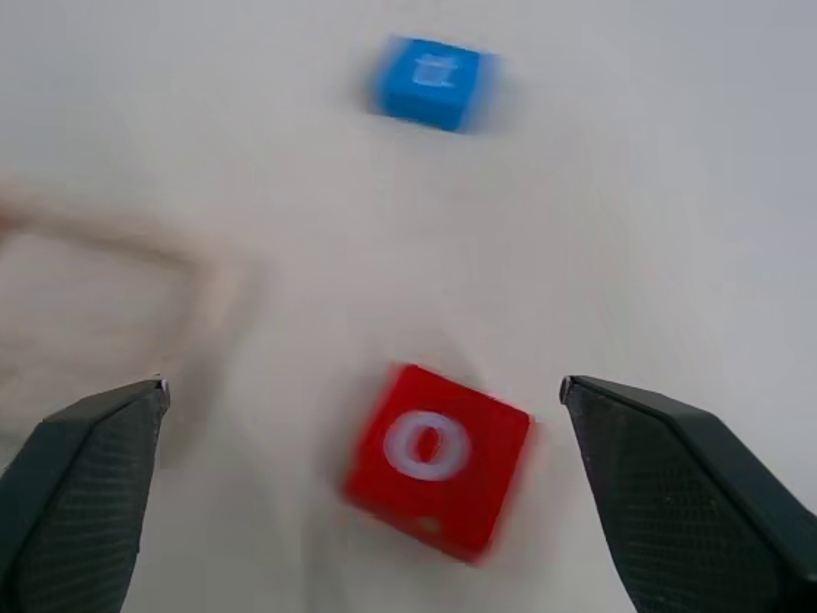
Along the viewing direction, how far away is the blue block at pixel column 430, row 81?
17.4 cm
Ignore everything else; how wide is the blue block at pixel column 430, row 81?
3.0 cm
